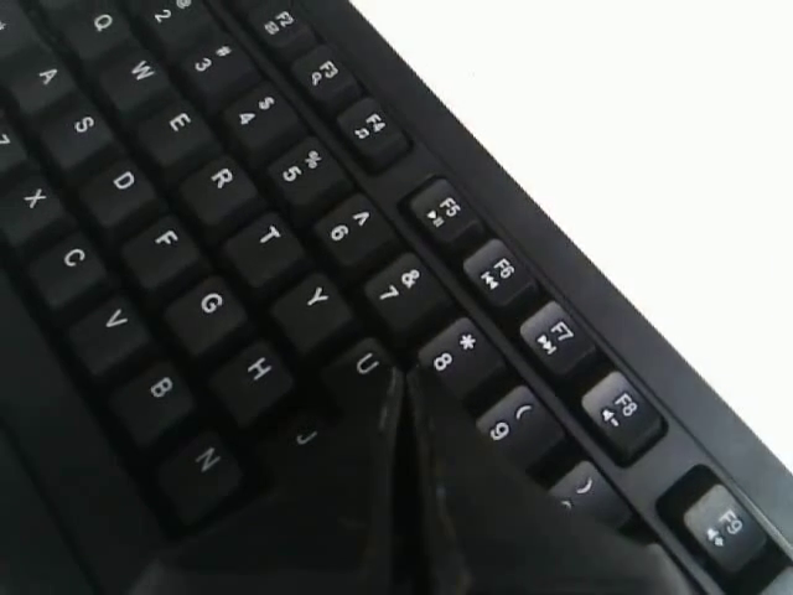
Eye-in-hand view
<question>How far to go forward till I'm level with the keyboard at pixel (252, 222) in cm? Answer in JSON.</question>
<answer>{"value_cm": 3.5}</answer>
<question>vertical gripper-frame offset to the keyboard in cm? Answer in JSON. Count up as positive.</question>
<answer>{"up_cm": 3.6}</answer>
<question>Horizontal alignment with the keyboard requires moving which way, left or right? Answer in JSON.</question>
<answer>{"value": "left"}</answer>
